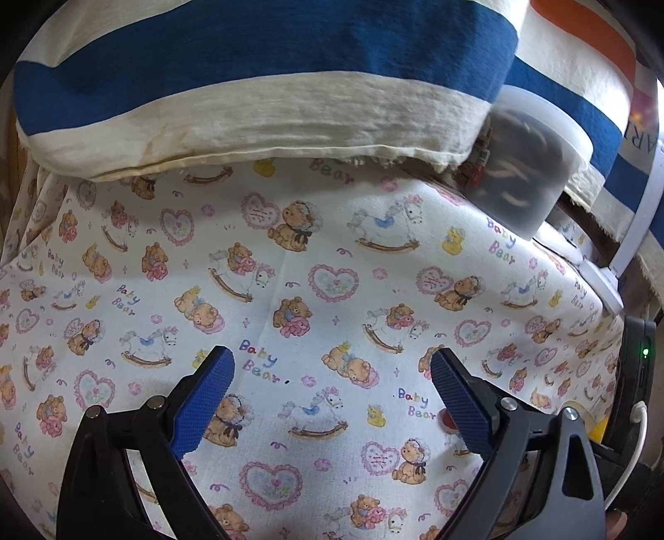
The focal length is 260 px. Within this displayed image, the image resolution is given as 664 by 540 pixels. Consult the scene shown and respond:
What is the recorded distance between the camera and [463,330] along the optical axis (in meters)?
0.197

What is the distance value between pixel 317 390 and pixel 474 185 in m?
0.203

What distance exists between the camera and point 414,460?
142 millimetres

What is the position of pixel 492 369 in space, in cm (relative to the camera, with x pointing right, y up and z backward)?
(17.1, -9.7, -21.6)

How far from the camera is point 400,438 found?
0.511 feet

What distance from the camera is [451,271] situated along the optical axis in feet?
0.547

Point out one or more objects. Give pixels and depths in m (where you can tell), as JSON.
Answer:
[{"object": "blue-striped cushion", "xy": [257, 54]}, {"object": "cloudy plastic tub", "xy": [527, 165], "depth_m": 0.133}]

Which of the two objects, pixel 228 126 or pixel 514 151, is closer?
pixel 228 126

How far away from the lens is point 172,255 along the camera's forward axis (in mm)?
184

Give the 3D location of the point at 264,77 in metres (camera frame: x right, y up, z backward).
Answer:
(-0.031, 0.093, -0.089)

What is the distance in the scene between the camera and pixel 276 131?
0.337ft

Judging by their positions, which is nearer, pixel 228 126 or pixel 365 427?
pixel 228 126

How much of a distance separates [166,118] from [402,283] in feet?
0.603

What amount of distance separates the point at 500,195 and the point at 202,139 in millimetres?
200

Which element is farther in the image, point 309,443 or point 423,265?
point 423,265

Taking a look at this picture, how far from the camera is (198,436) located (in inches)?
2.66

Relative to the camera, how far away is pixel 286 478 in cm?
11.4

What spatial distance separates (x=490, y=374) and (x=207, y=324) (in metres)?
0.277
